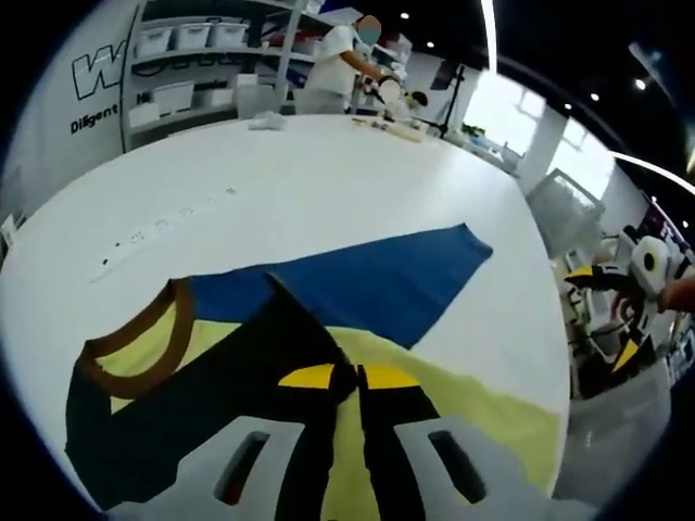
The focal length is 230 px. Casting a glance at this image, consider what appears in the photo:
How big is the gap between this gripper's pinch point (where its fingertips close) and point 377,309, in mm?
98

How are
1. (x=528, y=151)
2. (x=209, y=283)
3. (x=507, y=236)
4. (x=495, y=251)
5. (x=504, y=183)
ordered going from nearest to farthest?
(x=209, y=283) → (x=495, y=251) → (x=507, y=236) → (x=504, y=183) → (x=528, y=151)

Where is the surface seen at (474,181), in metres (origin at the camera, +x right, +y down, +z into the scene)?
(0.449, -0.288, 0.733)

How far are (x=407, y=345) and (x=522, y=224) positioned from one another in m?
0.619

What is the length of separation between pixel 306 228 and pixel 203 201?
0.174m

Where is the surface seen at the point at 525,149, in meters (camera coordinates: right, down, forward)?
(3.974, -2.541, 3.733)

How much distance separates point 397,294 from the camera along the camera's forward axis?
24.0 cm

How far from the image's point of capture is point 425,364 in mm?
173

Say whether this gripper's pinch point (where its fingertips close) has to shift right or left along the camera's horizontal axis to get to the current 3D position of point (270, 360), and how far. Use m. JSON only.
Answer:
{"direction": "left", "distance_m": 0.057}

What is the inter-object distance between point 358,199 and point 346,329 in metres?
0.257

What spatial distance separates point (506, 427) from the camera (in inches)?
5.40

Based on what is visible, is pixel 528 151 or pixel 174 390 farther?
pixel 528 151

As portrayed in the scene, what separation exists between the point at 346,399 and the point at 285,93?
257.5 cm

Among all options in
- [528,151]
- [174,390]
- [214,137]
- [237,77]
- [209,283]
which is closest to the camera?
[174,390]

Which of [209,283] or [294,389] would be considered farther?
[209,283]

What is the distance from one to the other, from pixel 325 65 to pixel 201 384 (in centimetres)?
152.7

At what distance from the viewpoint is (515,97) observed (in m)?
3.227

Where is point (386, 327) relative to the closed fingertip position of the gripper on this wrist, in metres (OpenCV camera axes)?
(0.034, 0.012, 0.081)

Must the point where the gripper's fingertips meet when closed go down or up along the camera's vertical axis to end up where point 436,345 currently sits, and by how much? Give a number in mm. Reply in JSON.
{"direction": "down", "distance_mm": 33}

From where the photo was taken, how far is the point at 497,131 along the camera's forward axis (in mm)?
3895

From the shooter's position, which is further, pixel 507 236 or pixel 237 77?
pixel 237 77

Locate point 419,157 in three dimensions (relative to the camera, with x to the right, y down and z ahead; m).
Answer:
(0.244, -0.368, 0.753)

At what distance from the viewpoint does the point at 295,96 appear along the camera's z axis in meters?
0.978

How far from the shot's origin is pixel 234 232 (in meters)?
0.256

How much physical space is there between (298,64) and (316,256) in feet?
11.002

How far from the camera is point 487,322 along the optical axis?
0.237m

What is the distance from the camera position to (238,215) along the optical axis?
282mm
